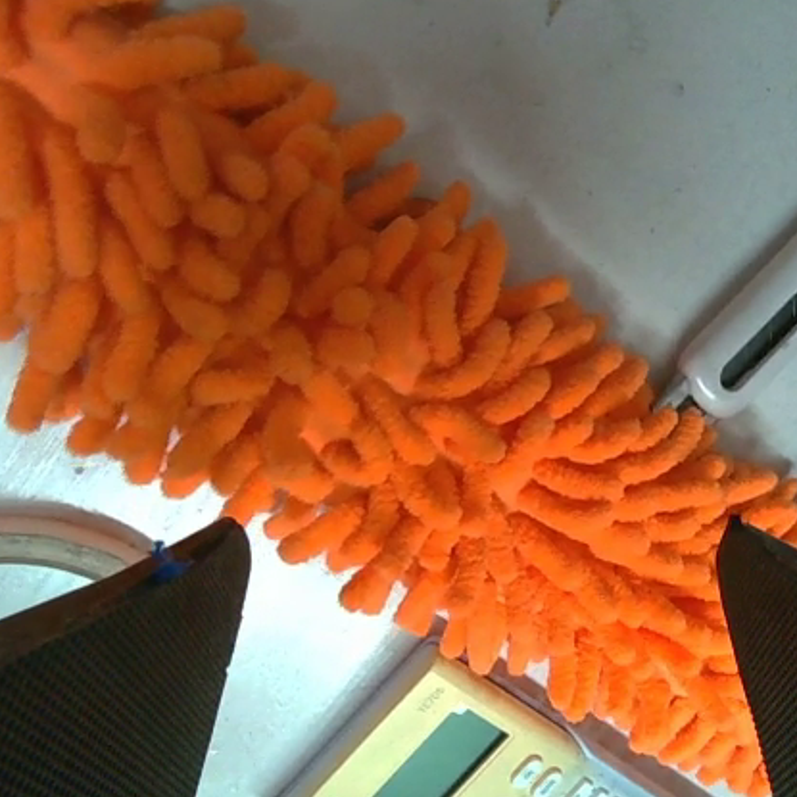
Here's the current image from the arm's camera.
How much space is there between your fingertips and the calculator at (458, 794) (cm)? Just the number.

12.3

